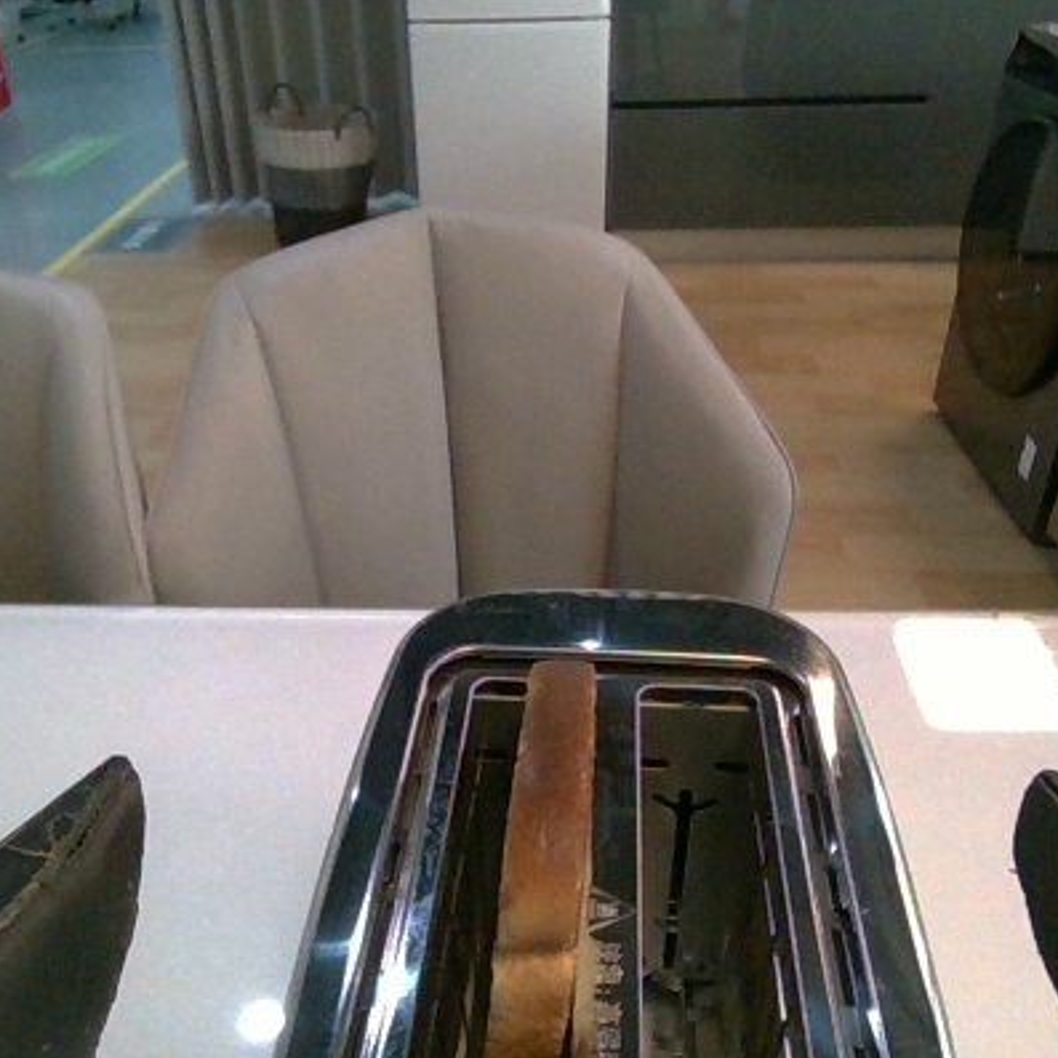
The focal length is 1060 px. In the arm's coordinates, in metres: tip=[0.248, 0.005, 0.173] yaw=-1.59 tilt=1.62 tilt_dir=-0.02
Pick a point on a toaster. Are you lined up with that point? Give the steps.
Toaster: pixel (614, 686)
Going straight down, the gripper lands: below the image
Offset right in the image ≈ 0.026 m
Offset up in the image ≈ 0.207 m
Image right, in the arm's axes = (cos(yaw), sin(yaw)) = (cos(-1.59), sin(-1.59)) = (-0.019, -1.000)
Image up, in the arm's axes = (-sin(yaw), cos(yaw)) = (1.000, -0.019)
Move = offset right · image right + offset up · image up = 0.026 · (-0.019, -1.000) + 0.207 · (1.000, -0.019) = (0.207, -0.030) m
Goal = tip + move = (0.248, 0.005) + (0.207, -0.030) = (0.455, -0.025) m
Distance to move = √(0.207² + (-0.030)²) = 0.209 m
Lined up (within 0.02 m)? 0.209 ≥ 0.02, so no
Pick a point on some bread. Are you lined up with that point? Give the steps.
Bread: pixel (536, 872)
Going straight down, the gripper lands: below the image
Offset right in the image ≈ -0.002 m
Offset up in the image ≈ 0.102 m
Image right, in the arm's axes = (cos(yaw), sin(yaw)) = (cos(-1.59), sin(-1.59)) = (-0.019, -1.000)
Image up, in the arm's axes = (-sin(yaw), cos(yaw)) = (1.000, -0.019)
Move = offset right · image right + offset up · image up = -0.002 · (-0.019, -1.000) + 0.102 · (1.000, -0.019) = (0.102, 0.000) m
Goal = tip + move = (0.248, 0.005) + (0.102, 0.000) = (0.350, 0.005) m
Distance to move = √(0.102² + 0.000²) = 0.102 m
Lined up (within 0.02 m)? 0.102 ≥ 0.02, so no
